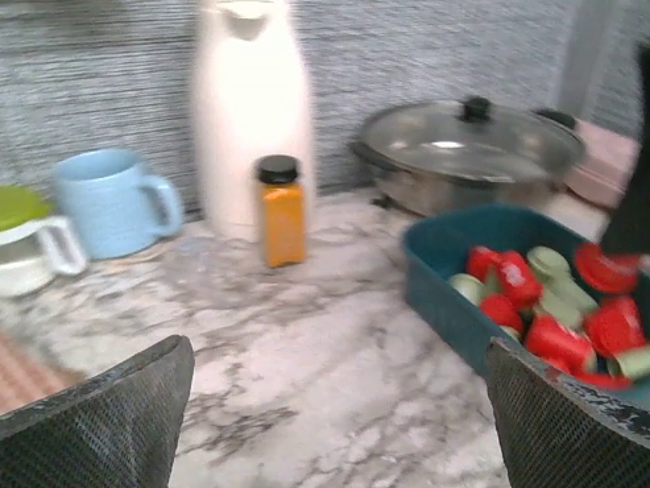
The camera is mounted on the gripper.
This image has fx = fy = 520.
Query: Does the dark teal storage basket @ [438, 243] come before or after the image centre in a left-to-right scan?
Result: After.
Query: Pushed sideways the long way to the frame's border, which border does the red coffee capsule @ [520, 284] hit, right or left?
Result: Left.
